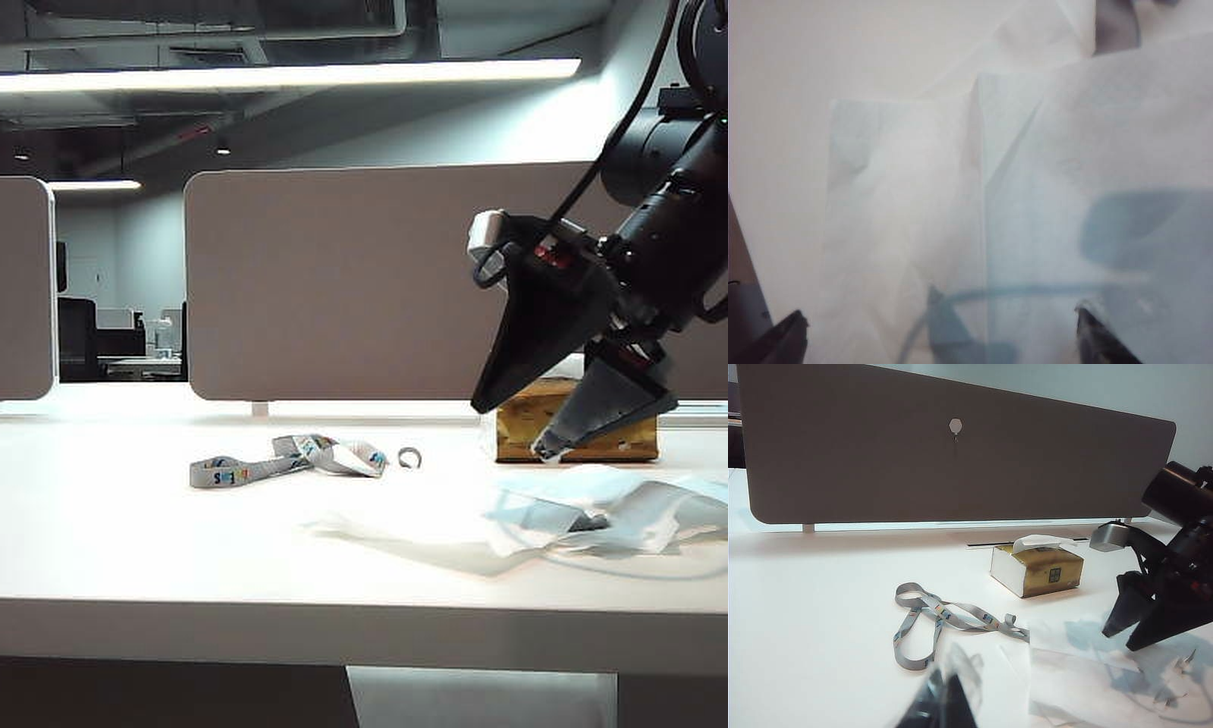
Which way must you shift to be aligned with the tissue at (1069, 641): left or right? Answer: Right.
